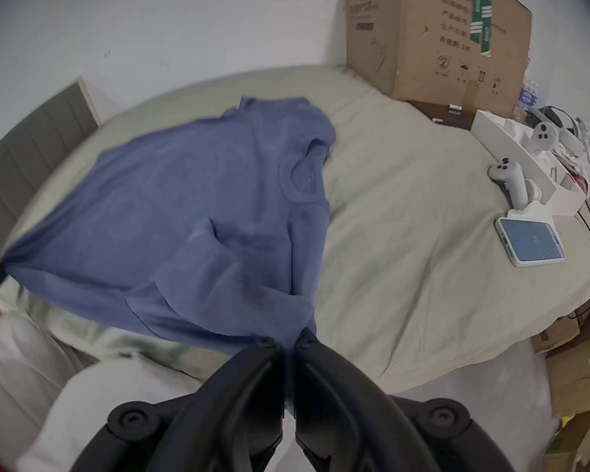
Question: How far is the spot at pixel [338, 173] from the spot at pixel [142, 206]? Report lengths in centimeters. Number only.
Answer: 28

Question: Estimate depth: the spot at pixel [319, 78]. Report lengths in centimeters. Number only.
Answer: 64

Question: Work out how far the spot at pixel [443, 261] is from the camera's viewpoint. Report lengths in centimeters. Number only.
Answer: 19

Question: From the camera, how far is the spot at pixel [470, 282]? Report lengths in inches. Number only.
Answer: 7

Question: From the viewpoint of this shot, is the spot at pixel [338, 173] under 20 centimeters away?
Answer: No

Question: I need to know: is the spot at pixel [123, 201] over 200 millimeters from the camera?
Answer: Yes

